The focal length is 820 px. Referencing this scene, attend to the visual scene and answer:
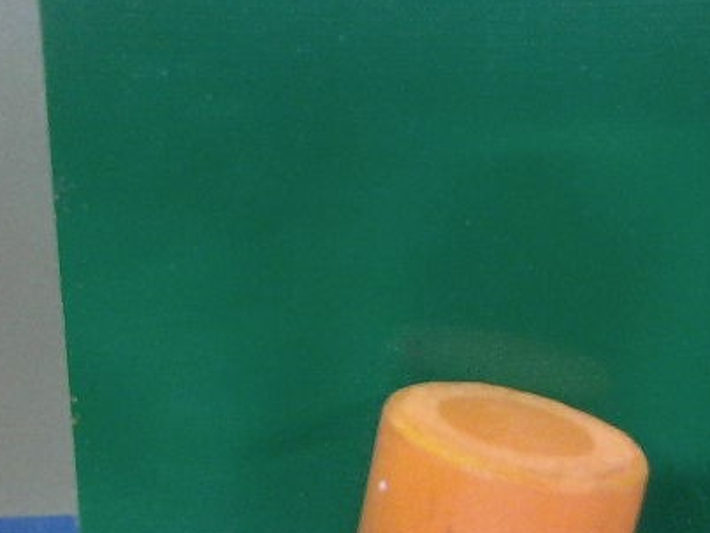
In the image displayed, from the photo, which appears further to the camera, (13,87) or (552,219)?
(13,87)

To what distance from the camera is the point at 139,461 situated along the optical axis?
0.16 m

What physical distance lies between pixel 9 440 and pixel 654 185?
0.19m

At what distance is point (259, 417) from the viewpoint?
15.9 cm

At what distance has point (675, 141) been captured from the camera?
5.66 inches

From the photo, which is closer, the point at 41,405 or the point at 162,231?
the point at 162,231

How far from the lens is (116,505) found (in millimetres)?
163

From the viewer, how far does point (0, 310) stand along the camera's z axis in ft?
0.77

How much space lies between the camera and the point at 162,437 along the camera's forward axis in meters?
0.16

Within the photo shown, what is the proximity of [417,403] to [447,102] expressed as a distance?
5.4 centimetres

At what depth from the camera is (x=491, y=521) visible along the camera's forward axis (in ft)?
0.42

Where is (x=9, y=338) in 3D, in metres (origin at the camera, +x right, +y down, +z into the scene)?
(-0.096, 0.020, 0.237)

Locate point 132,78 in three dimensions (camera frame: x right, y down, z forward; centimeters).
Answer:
(-4.0, -3.4, 15.0)

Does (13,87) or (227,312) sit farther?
(13,87)

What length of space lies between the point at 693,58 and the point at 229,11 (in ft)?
0.27

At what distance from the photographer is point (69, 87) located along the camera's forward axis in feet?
0.49

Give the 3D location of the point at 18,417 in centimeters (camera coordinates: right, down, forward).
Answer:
(-9.5, 4.3, 24.0)

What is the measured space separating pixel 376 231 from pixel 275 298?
23 mm

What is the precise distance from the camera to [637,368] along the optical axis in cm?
15.1

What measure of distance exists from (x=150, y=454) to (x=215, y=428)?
0.54 inches
